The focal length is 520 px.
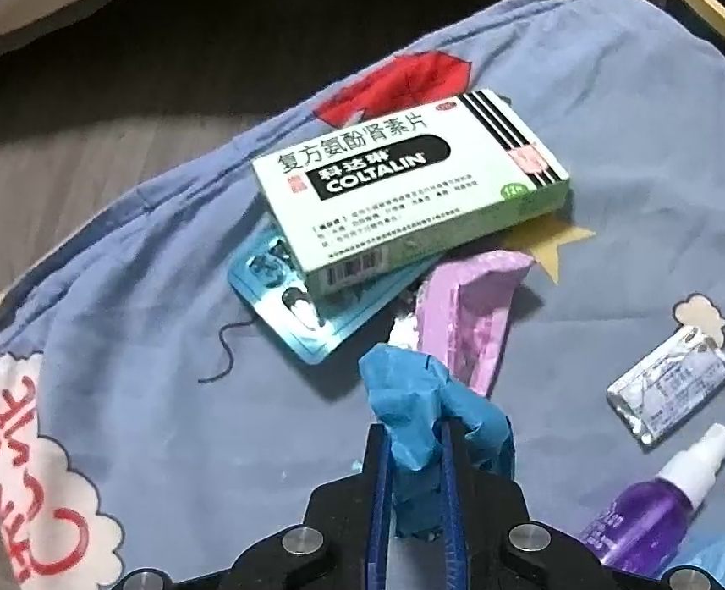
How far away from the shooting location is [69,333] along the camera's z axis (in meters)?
0.222

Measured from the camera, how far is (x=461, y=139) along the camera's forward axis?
0.228 m

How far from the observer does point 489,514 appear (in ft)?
0.263

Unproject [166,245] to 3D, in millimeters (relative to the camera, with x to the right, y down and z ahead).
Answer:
(-97, -25, 244)

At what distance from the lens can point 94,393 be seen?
0.714 feet

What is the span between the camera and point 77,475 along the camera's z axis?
0.660 ft

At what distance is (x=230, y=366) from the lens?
0.735 feet

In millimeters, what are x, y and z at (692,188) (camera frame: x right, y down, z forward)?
(172, -58, 231)

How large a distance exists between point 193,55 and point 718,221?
0.700 metres

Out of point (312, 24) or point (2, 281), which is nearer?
point (2, 281)

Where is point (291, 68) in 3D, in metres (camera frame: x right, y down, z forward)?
(-0.098, -0.296, 0.634)

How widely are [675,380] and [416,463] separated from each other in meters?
0.150

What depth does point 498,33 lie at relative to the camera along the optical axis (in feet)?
0.921

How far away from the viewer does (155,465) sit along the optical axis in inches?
8.09

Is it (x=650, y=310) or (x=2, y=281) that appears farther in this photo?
(x=2, y=281)

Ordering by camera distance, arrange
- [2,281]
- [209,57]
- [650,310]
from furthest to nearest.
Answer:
[209,57] → [2,281] → [650,310]

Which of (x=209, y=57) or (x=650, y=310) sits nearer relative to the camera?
(x=650, y=310)

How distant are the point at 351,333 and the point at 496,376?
0.063m

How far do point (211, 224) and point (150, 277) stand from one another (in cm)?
3.9

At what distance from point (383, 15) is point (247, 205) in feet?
1.796

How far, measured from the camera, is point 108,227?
25.0 cm

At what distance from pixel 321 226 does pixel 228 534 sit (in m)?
0.130

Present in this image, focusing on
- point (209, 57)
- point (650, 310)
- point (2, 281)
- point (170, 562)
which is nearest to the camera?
point (170, 562)
